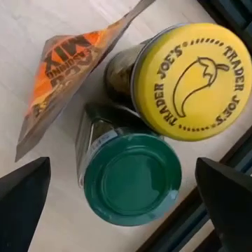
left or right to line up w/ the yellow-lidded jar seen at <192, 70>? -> right
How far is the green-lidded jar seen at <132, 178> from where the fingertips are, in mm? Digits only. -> 14
